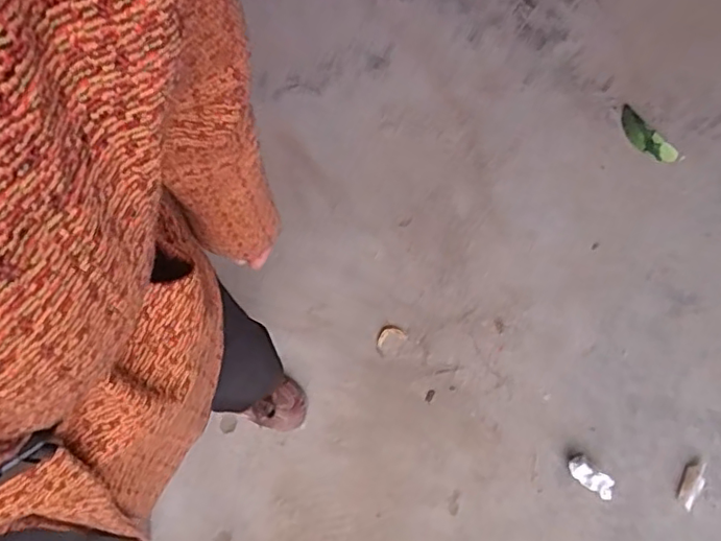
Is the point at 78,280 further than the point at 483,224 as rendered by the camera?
No

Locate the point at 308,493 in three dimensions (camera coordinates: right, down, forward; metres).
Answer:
(-0.095, 0.408, 1.128)

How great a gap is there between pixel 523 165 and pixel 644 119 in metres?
0.310

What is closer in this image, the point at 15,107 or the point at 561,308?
the point at 15,107

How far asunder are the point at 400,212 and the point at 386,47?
1.340 ft

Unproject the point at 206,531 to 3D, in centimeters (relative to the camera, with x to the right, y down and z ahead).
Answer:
(-27.7, 46.7, 110.6)

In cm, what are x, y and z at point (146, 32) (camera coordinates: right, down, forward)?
(-7.7, -8.6, 22.3)

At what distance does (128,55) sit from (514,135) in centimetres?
122.3

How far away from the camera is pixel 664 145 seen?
1322mm

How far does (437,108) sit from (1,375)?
4.209 ft

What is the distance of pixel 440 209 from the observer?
51.00 inches

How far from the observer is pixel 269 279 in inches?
49.21

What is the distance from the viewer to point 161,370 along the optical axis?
1.492 ft

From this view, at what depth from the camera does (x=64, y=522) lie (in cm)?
46.5

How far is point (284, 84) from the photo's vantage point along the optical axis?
138.4 centimetres

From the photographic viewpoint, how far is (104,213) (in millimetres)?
253

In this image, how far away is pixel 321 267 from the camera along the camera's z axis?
1.261 meters

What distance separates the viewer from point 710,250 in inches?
49.72

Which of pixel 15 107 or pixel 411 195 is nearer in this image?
pixel 15 107

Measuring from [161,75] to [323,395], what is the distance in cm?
99.2

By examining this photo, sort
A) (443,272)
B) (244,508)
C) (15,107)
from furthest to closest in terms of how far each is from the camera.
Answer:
(443,272), (244,508), (15,107)

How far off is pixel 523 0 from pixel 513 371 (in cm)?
89.7

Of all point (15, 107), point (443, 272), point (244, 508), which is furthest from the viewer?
point (443, 272)
